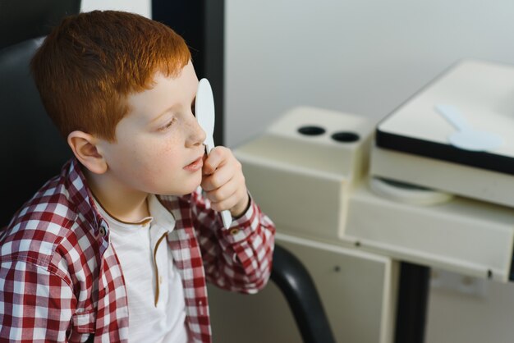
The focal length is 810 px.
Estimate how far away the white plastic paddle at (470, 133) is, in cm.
110.4
